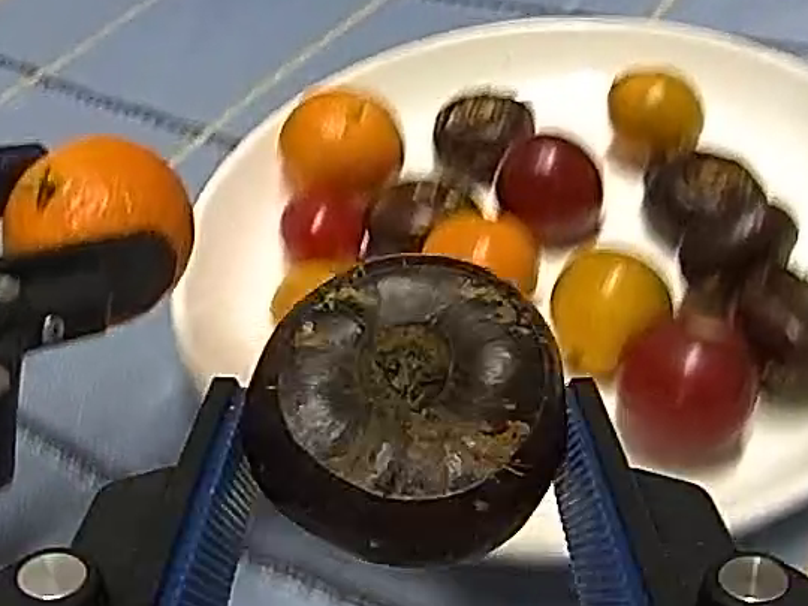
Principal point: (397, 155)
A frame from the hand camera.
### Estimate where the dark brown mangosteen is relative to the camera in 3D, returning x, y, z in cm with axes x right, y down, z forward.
0.0, 2.9, 11.1

